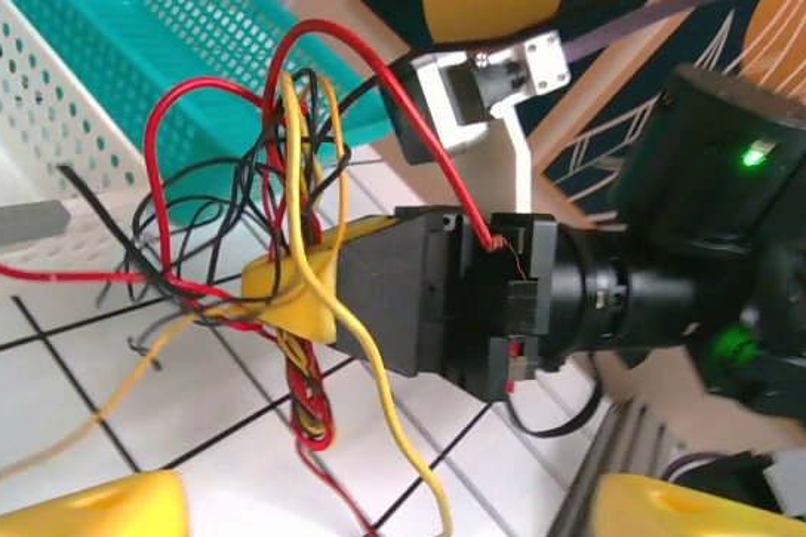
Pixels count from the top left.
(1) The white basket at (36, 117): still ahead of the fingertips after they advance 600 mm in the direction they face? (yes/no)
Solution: no
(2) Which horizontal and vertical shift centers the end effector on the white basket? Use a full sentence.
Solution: The alignment correction needed for the white basket in the gripper's own frame is 221 mm to the left and 5 mm up.
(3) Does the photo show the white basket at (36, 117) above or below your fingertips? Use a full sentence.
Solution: The white basket at (36, 117) appears above the fingertips in the photo.
